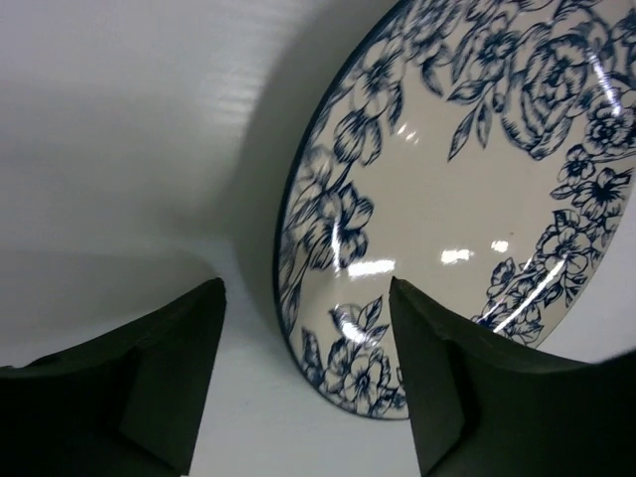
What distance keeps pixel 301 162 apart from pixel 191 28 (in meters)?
0.049

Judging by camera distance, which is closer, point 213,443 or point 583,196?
point 213,443

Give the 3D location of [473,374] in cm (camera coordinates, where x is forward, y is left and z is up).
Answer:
(6.6, -2.6, -2.3)

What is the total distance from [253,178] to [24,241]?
0.070 meters

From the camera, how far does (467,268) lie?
19.9 centimetres

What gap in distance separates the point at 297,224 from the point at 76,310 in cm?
7.7

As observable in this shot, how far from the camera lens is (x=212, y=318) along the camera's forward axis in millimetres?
133

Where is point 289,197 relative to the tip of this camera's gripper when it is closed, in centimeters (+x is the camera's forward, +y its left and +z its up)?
(-2.1, 0.4, 3.2)

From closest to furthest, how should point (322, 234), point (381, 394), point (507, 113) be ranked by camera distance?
point (322, 234) → point (507, 113) → point (381, 394)

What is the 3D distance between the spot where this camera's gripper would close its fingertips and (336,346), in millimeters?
35

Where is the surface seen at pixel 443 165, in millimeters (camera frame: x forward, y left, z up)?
(165, -52, 31)

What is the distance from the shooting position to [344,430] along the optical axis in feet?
0.701

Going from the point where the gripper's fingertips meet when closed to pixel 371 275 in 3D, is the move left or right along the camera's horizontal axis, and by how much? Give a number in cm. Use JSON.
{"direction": "right", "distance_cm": 2.8}

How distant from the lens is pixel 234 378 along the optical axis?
0.540 feet

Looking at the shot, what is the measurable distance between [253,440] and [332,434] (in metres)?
0.047

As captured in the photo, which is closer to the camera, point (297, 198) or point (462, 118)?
point (297, 198)

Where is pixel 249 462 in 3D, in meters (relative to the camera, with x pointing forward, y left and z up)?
(0.189, 0.035, -0.109)

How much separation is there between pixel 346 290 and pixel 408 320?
0.053 m

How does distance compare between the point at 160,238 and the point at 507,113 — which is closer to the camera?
the point at 160,238

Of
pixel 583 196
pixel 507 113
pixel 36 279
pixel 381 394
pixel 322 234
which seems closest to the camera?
pixel 36 279

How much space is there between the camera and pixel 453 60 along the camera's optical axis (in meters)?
0.147

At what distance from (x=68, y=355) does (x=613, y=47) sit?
0.240 m

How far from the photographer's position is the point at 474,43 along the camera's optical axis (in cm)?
14.9

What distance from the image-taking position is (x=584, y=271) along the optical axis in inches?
9.66

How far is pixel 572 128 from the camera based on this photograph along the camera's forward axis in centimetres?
19.6

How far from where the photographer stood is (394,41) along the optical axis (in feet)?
0.427

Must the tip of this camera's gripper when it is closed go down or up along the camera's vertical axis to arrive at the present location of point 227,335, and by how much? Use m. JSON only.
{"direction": "down", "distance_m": 0.020}
